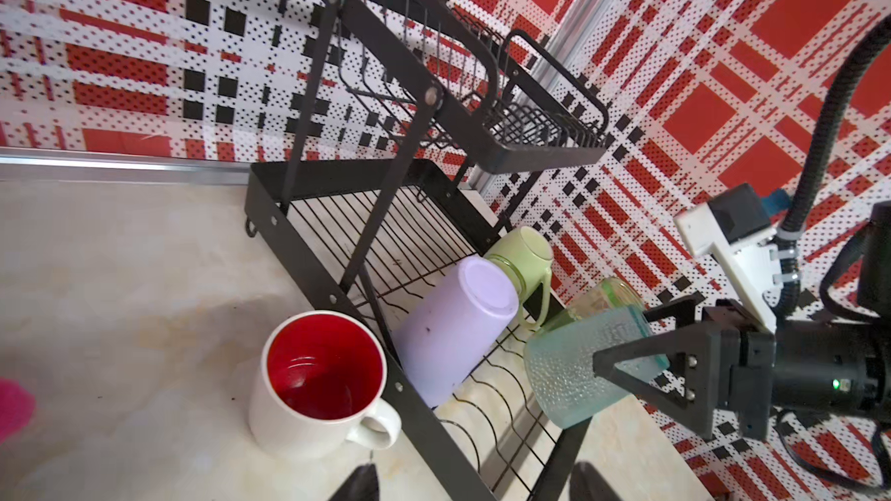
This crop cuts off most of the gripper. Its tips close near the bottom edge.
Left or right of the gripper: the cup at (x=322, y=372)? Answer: Left, that's it.
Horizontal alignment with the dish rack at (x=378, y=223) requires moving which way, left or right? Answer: Going by the photo, left.
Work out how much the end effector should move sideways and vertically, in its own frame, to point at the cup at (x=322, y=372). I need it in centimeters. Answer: Move the gripper 13.5 centimeters left and 11.0 centimeters down.
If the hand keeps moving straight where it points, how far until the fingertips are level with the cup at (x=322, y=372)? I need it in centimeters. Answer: The cup at (x=322, y=372): 17.7 centimeters.
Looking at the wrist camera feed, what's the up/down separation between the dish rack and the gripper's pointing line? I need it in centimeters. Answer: That's 1.7 centimeters up, gripper frame.
